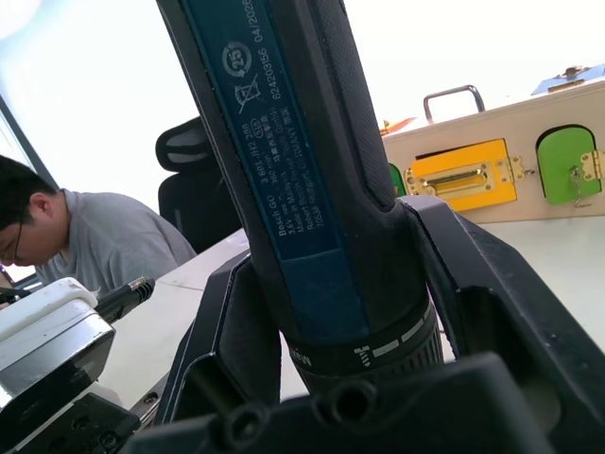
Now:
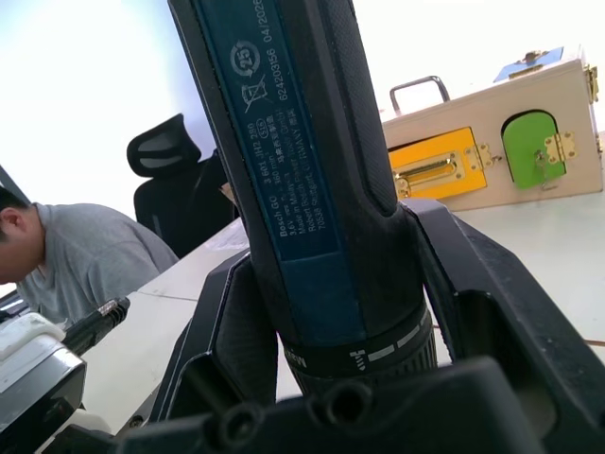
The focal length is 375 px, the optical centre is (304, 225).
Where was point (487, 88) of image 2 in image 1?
[523, 100]
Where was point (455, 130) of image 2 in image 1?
[487, 141]
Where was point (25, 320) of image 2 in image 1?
[64, 283]
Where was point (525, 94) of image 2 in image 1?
[563, 108]
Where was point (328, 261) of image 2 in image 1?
moved
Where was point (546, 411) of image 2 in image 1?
on the gripper
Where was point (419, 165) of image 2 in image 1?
[448, 173]
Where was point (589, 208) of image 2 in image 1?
out of view
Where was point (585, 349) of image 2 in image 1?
on the gripper
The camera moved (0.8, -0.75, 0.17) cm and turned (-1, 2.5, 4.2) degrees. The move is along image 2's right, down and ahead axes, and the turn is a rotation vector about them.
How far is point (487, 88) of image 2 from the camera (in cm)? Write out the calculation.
Match in image 1: (523, 100)
Lens distortion: small
Corrected for the turn = (523, 100) rotated by (1, -2.5, -4.2) degrees = (493, 81)
Disparity in y = 81 − 88 = -7 px, too small to triangulate
Depth by eye ≈ 34.7 cm
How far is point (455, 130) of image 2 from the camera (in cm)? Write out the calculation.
Match in image 1: (487, 141)
Lens distortion: small
Corrected for the turn = (487, 141) rotated by (1, -2.5, -4.2) degrees = (461, 123)
Disparity in y = 123 − 130 = -7 px, too small to triangulate
Depth by eye ≈ 37.1 cm
